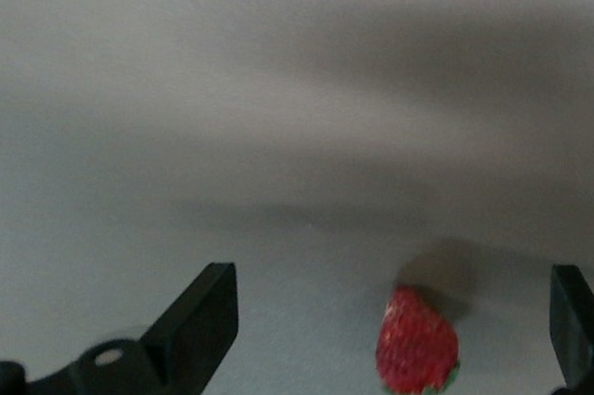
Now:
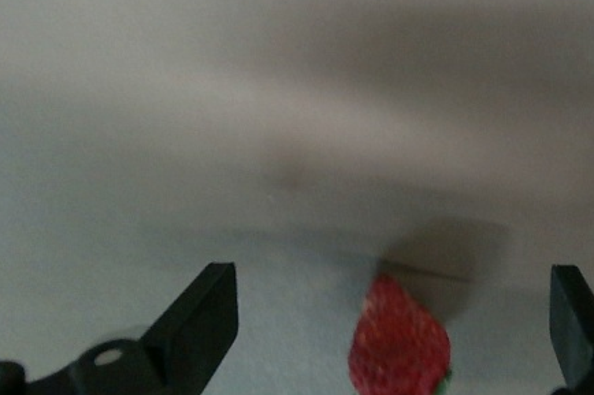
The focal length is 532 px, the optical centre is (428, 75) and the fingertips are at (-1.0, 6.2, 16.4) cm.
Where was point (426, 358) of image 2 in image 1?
[438, 352]
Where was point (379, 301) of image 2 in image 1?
[399, 306]
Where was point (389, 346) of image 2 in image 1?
[408, 343]
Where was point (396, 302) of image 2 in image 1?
[412, 307]
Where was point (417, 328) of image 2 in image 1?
[431, 327]
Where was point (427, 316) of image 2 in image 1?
[438, 317]
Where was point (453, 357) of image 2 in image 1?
[461, 350]
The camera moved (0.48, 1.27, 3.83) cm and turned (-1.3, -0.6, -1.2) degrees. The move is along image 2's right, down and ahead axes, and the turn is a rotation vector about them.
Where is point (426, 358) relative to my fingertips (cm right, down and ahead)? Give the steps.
Match in image 1: (438, 352)
Lens distortion: small
Corrected for the turn = (438, 352) rotated by (1.3, 0.6, 1.2) degrees = (438, 337)
Disparity in y = 337 - 358 = -21 px
Pixels from centre = 337 - 75 = 262 px
Depth = (focal length * move down - pixels from centre * move ahead) / disparity = (532 * 1.27 - 262 * 3.83) / (-21) = (675.64 - 1003.46) / (-21) = -327.82 / (-21) = 15.6 cm
Right of the camera = (x - centre x) * depth / focal length = (426 - 428) * 15.6 / 532 = -0.1 cm
Down from the camera = (y - centre y) * depth / focal length = (358 - 75) * 15.6 / 532 = 8.3 cm
From the fingertips = (right, down, depth) - fingertips = (-0.1, 8.3, 15.6) - (-1.0, 6.2, 16.4) = (0.9, 2.1, -0.8) cm
Is that point where the fingertips would close? no
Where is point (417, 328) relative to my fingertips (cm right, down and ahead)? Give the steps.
Match in image 1: (431, 327)
Lens distortion: small
Corrected for the turn = (431, 327) rotated by (1.3, 0.6, 1.2) degrees = (431, 312)
Disparity in y = 312 - 328 = -16 px
Pixels from centre = 312 - 75 = 237 px
Depth = (focal length * move down - pixels from centre * move ahead) / disparity = (532 * 1.27 - 237 * 3.83) / (-16) = (675.64 - 907.71) / (-16) = -232.07 / (-16) = 14.5 cm
Right of the camera = (x - centre x) * depth / focal length = (417 - 428) * 14.5 / 532 = -0.3 cm
Down from the camera = (y - centre y) * depth / focal length = (328 - 75) * 14.5 / 532 = 6.9 cm
From the fingertips = (right, down, depth) - fingertips = (-0.3, 6.9, 14.5) - (-1.0, 6.2, 16.4) = (0.7, 0.7, -1.9) cm
Is that point where the fingertips would close? yes
